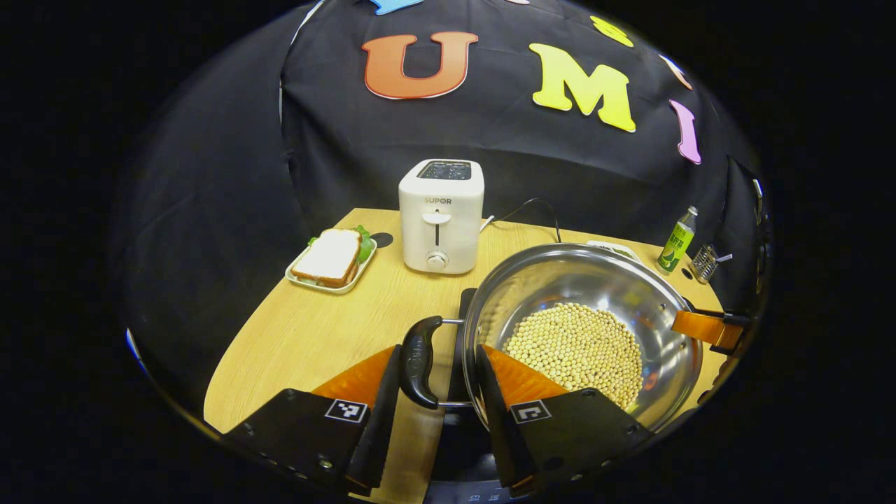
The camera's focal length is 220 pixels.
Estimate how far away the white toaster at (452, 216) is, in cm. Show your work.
Real size ~ 11.6 cm
Endpoints: (400, 216), (481, 216)
Size in the image = 481 - 400 = 81 px
Distance = focal length * real size / size in the image = 220 * 11.6 / 81 = 31.5 cm
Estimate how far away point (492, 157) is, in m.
0.518
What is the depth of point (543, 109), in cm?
41.5
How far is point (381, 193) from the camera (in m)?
0.600
